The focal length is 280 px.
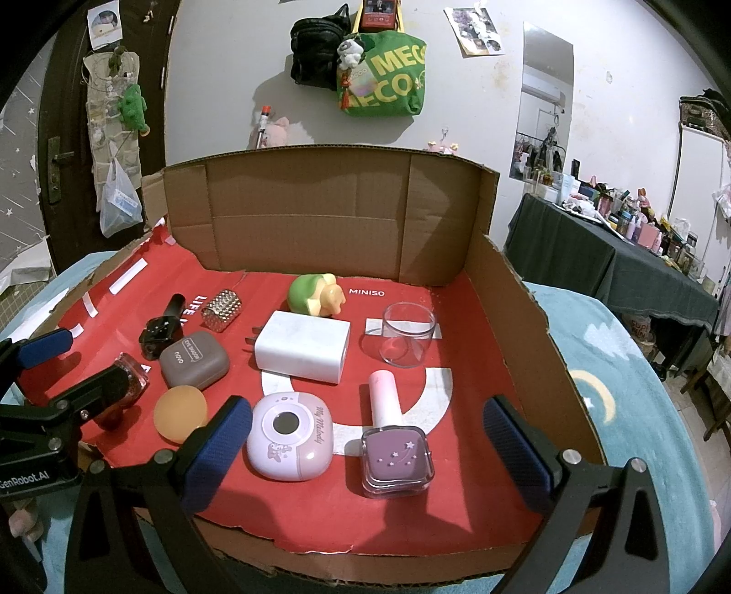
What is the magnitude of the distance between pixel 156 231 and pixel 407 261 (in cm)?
28.7

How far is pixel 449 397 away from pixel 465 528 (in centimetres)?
9.2

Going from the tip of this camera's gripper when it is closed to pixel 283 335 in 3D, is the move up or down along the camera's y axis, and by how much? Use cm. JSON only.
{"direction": "up", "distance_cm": 2.4}

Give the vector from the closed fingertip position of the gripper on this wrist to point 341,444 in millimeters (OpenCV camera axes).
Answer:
(-15, 36, 19)

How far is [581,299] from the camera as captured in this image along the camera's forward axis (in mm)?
327

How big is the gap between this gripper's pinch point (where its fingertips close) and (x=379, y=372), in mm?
44

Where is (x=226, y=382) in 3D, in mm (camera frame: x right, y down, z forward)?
(-97, 45, 174)

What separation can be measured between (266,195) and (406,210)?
0.462 feet

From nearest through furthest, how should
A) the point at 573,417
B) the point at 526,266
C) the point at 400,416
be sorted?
the point at 573,417 < the point at 400,416 < the point at 526,266

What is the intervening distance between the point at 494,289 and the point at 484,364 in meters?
0.060

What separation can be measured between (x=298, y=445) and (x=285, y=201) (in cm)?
22.7

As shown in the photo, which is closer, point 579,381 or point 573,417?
point 573,417

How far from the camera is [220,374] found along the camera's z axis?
0.170m

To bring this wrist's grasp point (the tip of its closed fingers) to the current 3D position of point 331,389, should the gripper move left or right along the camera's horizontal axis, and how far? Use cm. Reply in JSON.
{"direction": "left", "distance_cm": 2.4}

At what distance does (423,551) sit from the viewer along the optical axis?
97 mm

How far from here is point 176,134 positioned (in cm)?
97.6

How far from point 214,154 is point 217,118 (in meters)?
0.192

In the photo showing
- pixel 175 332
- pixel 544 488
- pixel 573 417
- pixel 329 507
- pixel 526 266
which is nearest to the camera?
pixel 544 488

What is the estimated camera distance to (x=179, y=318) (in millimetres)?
217

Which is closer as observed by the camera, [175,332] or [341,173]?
[175,332]

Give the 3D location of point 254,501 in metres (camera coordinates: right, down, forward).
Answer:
(-0.058, 0.095, 0.113)

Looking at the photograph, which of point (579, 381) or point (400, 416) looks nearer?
point (400, 416)

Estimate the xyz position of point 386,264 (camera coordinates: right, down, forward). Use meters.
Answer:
(0.021, -0.054, 0.286)

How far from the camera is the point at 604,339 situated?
24.8 centimetres

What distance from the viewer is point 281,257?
0.954 ft

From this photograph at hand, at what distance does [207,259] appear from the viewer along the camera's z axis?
0.295m

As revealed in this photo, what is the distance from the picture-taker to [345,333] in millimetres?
190
